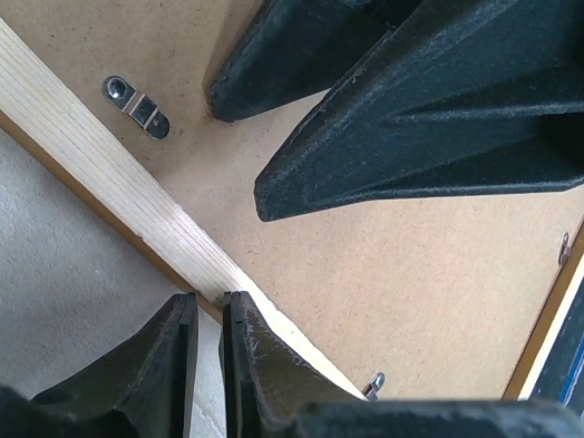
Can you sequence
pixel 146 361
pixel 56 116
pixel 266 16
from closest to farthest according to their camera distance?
pixel 146 361 → pixel 56 116 → pixel 266 16

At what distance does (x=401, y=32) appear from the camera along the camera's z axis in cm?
9.5

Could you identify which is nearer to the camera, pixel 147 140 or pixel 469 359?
pixel 147 140

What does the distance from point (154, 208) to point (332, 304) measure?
96 millimetres

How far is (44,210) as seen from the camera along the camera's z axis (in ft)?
0.410

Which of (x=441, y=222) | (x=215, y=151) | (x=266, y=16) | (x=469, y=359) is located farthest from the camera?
(x=469, y=359)

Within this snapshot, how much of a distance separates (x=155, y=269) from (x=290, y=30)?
0.272ft

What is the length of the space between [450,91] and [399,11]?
2.03 inches

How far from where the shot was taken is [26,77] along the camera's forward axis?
10.1 cm

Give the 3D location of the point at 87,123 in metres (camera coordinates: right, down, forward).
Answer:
(-0.050, -0.023, 0.111)

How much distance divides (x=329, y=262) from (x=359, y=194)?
0.077 m

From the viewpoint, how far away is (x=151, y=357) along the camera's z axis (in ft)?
0.289

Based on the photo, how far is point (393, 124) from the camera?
0.351ft

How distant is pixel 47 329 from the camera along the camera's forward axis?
13.0 centimetres

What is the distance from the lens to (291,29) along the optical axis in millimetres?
135

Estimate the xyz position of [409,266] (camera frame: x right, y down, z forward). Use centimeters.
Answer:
(5.4, 2.2, 23.1)

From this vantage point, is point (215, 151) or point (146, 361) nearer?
point (146, 361)

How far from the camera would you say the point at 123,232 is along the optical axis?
0.134 m

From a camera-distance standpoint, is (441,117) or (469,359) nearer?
(441,117)

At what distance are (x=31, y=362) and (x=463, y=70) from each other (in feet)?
0.433

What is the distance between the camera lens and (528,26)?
0.323ft

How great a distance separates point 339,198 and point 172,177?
53mm

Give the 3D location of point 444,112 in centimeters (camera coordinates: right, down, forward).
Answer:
(3.2, -2.2, 10.5)
